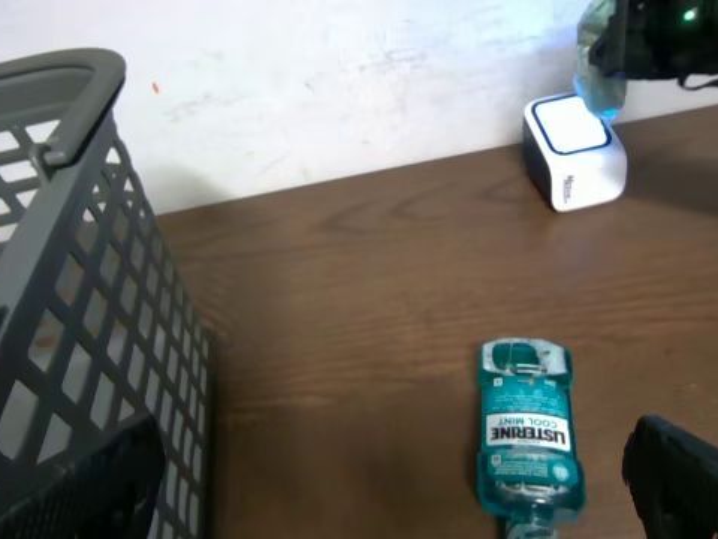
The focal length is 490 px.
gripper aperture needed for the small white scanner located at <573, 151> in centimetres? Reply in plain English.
That'd be about 10 cm.
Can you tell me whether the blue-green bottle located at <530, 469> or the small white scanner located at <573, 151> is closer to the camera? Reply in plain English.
It's the blue-green bottle.
